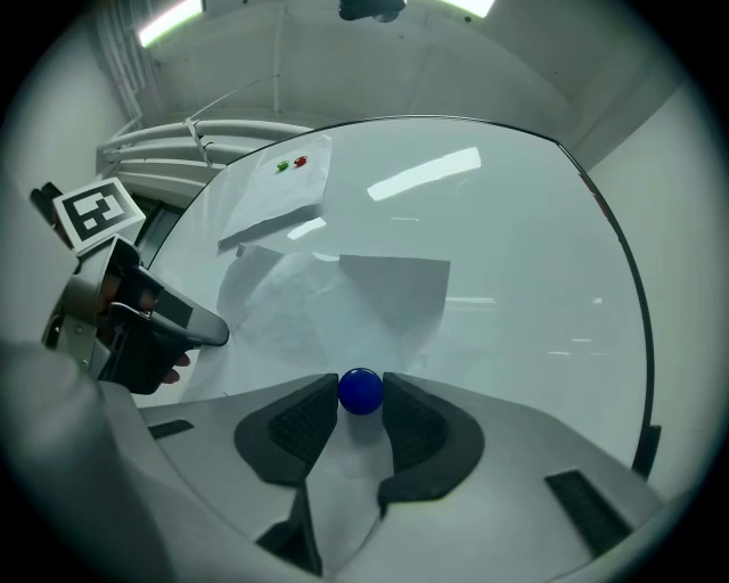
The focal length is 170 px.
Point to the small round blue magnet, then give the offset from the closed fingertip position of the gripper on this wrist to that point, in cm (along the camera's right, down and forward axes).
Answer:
(362,391), offset (0.6, 1.2, -0.8)

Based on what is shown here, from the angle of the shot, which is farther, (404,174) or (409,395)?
(404,174)

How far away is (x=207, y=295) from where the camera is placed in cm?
19.4

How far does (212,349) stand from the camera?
154 millimetres

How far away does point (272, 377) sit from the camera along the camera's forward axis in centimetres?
12.7

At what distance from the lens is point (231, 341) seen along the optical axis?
15.2 centimetres

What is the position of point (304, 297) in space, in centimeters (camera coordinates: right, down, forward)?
(-5.4, 0.9, 14.9)

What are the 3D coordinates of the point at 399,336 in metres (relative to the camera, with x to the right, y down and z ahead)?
(0.025, 0.035, 0.122)

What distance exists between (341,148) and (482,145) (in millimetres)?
267

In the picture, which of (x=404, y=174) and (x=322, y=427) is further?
(x=404, y=174)

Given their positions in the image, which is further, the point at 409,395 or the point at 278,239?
the point at 278,239

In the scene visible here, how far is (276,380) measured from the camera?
0.411 feet

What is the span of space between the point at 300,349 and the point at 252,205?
0.272m

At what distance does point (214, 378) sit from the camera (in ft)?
0.451

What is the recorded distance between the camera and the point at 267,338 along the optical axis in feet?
0.469

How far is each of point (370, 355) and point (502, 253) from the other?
146 mm

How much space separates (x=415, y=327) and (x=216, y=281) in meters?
0.262

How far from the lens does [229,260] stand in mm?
213
